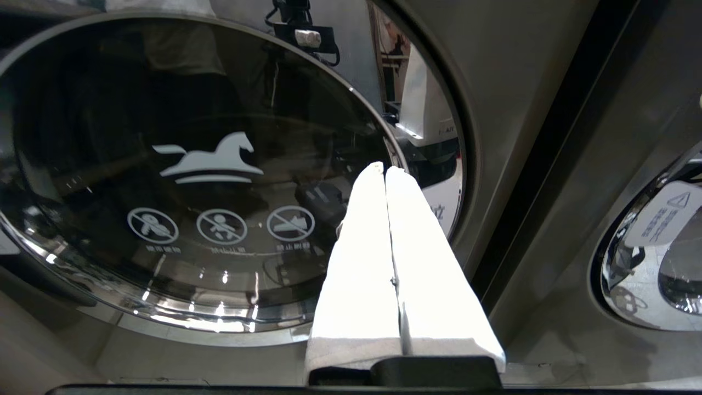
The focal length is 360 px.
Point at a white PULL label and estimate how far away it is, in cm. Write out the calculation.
Position in the image: (664, 217)
Endpoints: (640, 246), (690, 185)
Span in pixels = sqrt((690 - 640)^2 + (246 - 185)^2) = 79 px
Actual span ≈ 9.2 cm
Distance from the camera = focal length * actual span / span in pixels = 360 * 9.2 / 79 = 41.9 cm
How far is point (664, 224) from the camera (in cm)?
40.9
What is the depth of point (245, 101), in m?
0.300
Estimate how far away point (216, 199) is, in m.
0.373
